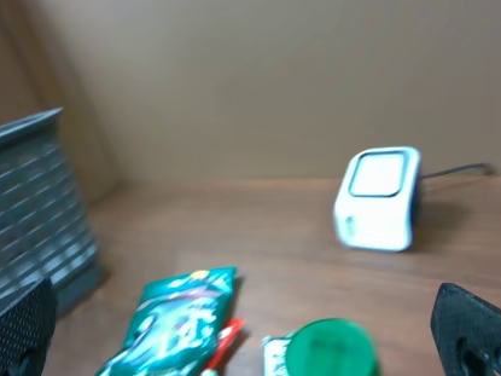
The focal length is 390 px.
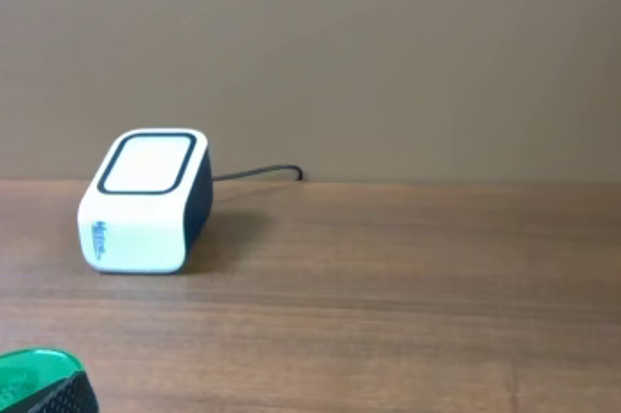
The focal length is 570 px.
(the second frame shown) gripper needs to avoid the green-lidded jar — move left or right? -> right
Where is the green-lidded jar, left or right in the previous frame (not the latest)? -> right
